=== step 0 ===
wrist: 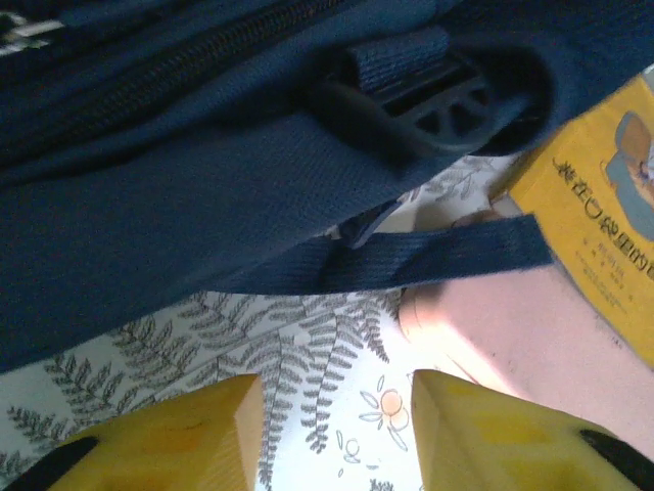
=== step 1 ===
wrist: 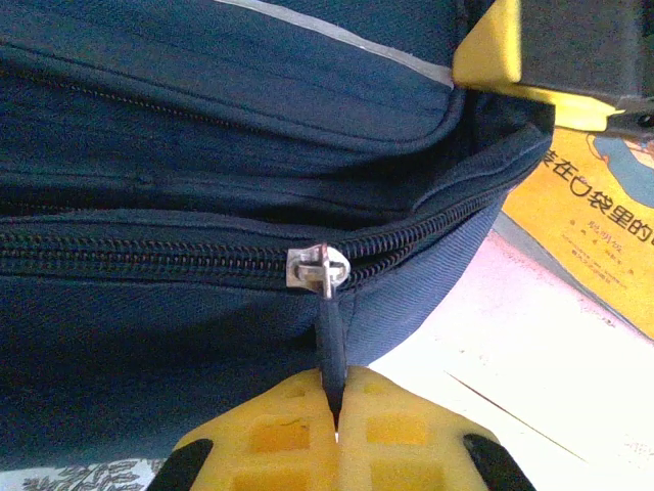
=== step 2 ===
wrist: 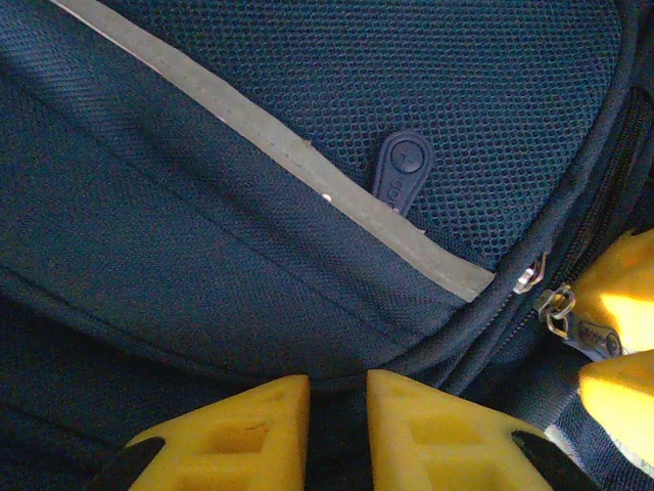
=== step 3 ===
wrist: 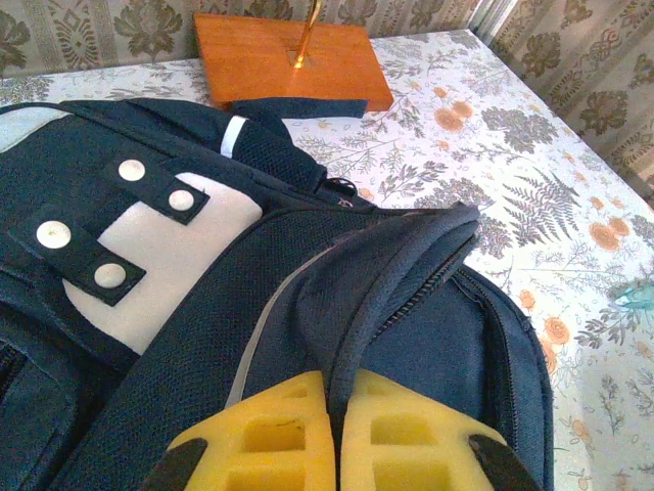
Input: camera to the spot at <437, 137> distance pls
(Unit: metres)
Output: 0.490 m
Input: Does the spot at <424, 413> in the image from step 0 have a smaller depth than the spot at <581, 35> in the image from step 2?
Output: Yes
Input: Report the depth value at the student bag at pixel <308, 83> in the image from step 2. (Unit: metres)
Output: 0.090 m
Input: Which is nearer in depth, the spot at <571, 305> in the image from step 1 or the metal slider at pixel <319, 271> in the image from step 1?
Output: The metal slider at pixel <319, 271> in the image from step 1
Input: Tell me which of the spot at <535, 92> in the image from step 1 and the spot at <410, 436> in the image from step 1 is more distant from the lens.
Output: The spot at <535, 92> in the image from step 1
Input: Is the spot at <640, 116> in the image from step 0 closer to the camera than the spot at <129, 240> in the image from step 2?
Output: No
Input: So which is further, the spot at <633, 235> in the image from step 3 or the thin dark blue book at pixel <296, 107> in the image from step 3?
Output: The spot at <633, 235> in the image from step 3
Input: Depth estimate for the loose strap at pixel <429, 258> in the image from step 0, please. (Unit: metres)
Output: 0.158 m
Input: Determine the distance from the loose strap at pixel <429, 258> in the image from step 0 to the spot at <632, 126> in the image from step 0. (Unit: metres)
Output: 0.245 m
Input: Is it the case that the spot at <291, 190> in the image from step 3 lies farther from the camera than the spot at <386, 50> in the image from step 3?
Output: No
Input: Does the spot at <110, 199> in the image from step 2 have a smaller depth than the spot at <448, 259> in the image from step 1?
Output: Yes
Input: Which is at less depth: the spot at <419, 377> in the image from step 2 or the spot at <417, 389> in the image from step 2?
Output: The spot at <417, 389> in the image from step 2
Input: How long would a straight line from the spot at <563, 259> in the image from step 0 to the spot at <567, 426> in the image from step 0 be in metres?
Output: 0.179 m
